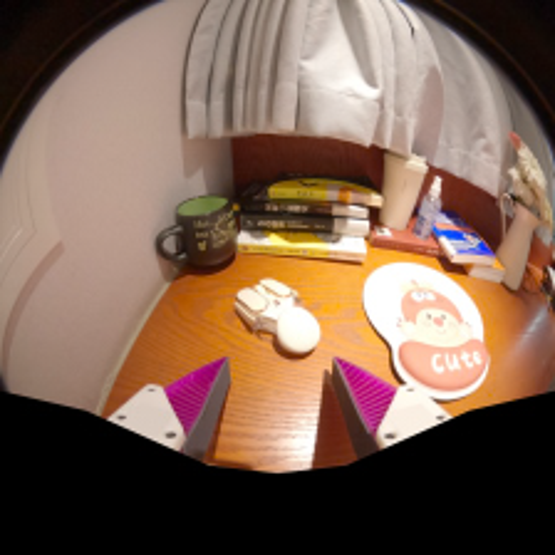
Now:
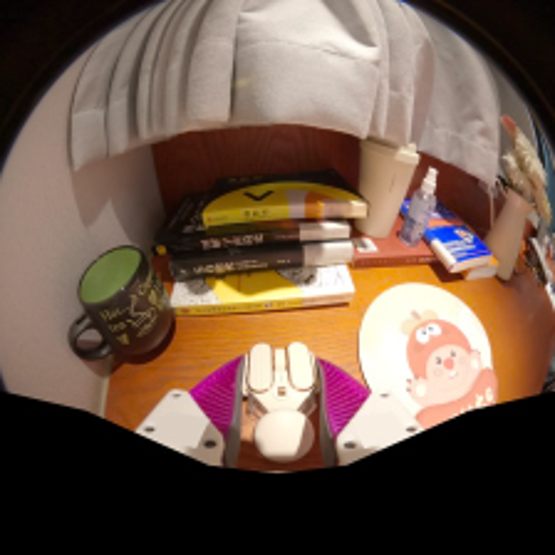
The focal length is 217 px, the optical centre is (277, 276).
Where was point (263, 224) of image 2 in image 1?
[309, 201]
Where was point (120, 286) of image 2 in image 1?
[213, 209]
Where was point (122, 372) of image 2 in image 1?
[184, 280]
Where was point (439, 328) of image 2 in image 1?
[434, 296]
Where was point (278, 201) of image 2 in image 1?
[321, 188]
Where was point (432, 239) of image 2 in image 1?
[439, 235]
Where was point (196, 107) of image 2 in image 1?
[278, 122]
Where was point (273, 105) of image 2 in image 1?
[317, 126]
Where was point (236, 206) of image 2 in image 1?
[292, 187]
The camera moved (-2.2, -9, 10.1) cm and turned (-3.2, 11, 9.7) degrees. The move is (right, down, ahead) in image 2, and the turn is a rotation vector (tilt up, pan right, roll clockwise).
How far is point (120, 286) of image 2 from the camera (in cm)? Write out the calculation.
Match in image 1: (213, 209)
Lens distortion: too large to triangulate
Depth by eye ≈ 14.2 cm
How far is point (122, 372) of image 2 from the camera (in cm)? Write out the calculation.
Match in image 1: (184, 280)
Lens distortion: too large to triangulate
Depth by eye ≈ 17.6 cm
